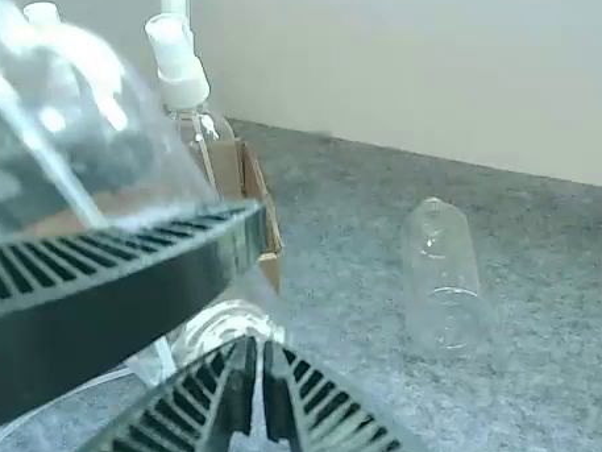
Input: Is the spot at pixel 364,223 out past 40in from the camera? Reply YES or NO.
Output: NO
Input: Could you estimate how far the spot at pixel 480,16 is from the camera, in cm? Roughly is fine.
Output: Estimated at 41cm.
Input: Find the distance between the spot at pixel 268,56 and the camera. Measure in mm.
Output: Close to 506mm.
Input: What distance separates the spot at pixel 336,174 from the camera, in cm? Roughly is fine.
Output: The depth is 46cm.
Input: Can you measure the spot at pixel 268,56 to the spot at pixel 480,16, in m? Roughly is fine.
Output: I'd say 0.18m.
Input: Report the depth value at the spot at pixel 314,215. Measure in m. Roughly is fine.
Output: Roughly 0.41m.
